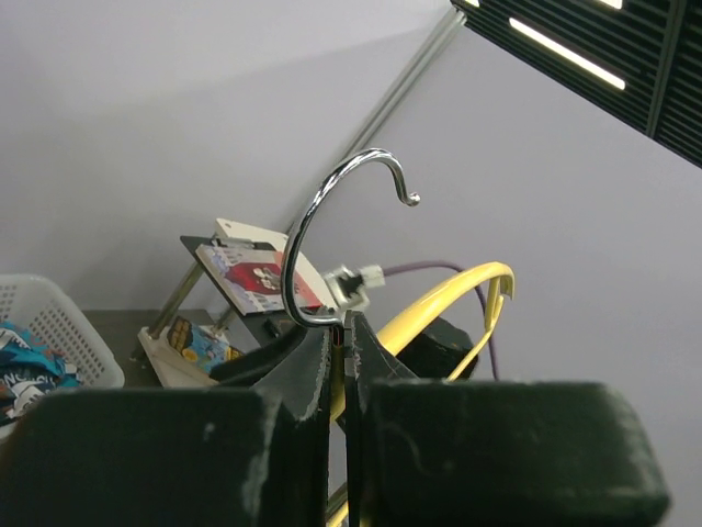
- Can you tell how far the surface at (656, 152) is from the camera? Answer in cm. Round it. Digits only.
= 73
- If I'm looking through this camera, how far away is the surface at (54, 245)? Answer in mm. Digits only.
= 733
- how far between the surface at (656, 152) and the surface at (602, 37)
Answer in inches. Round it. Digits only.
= 104
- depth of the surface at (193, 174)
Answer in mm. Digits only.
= 815
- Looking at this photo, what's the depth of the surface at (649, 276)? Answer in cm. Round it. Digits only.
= 73
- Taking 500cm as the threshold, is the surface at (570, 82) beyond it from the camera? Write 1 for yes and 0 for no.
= 0
